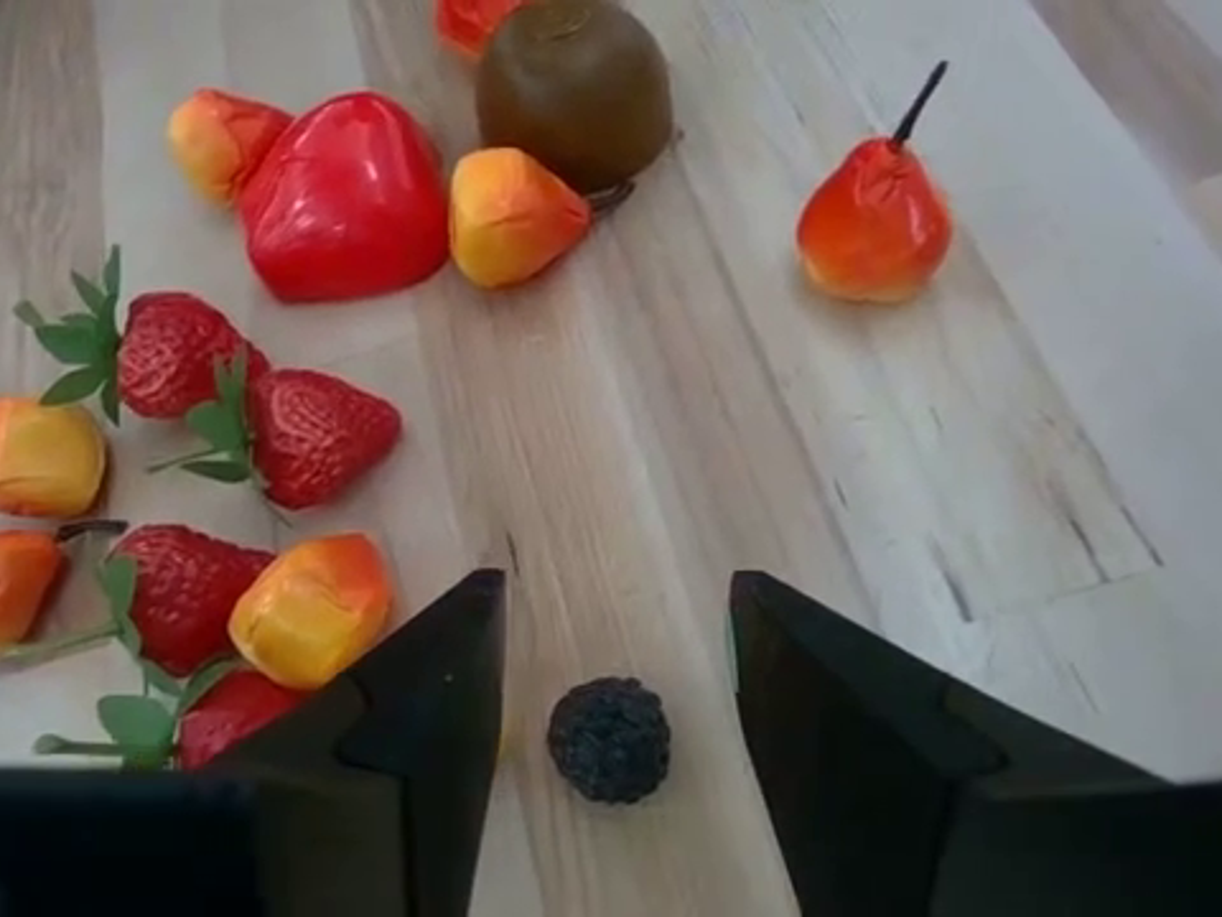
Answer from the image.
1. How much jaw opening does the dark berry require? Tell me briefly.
Best guess: 2.2 centimetres.
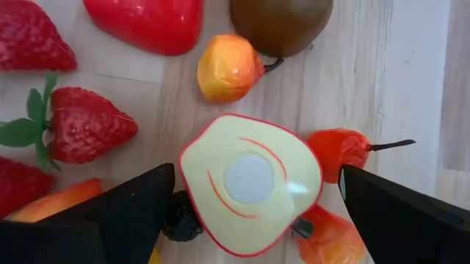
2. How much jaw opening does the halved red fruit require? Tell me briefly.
Best guess: 5.2 centimetres.
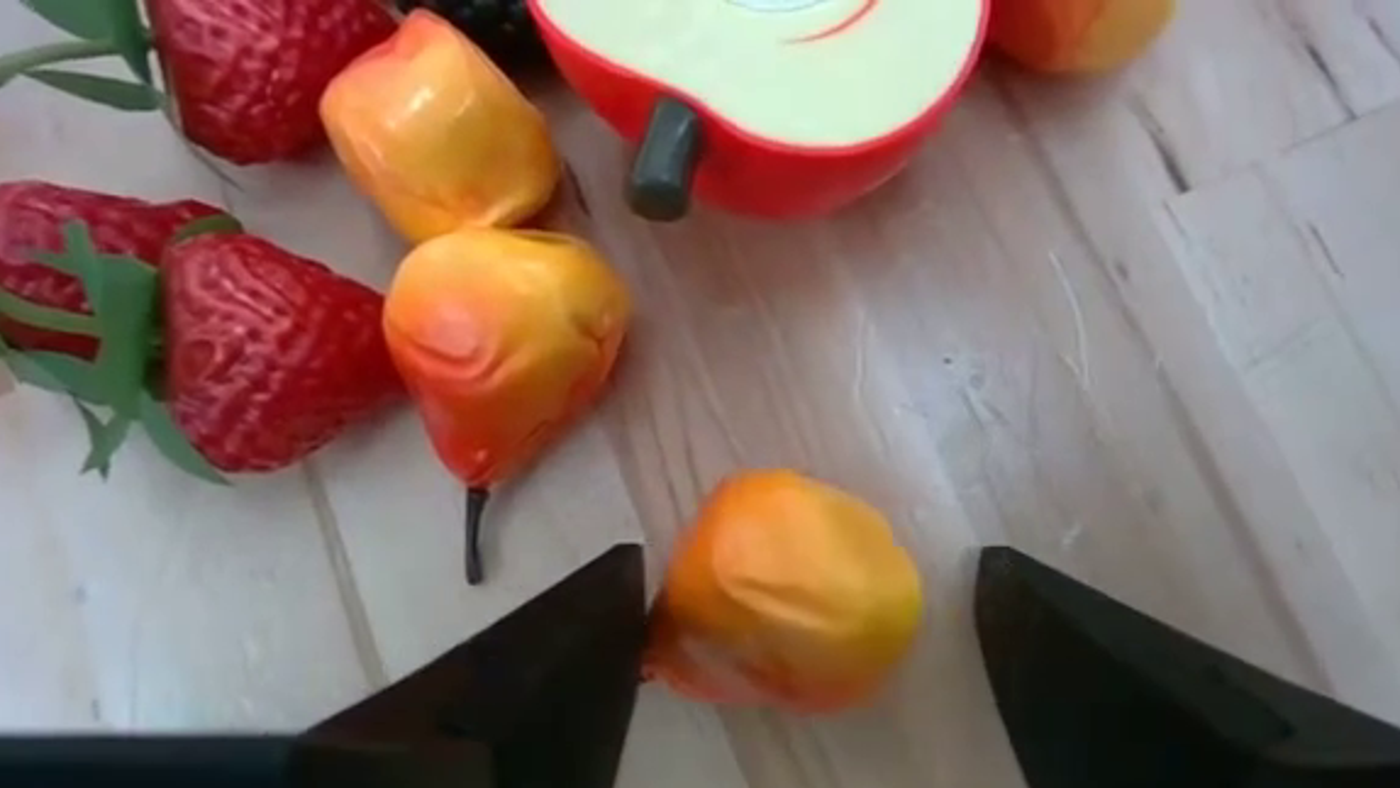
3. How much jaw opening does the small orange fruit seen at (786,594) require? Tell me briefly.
Best guess: 3.0 centimetres.
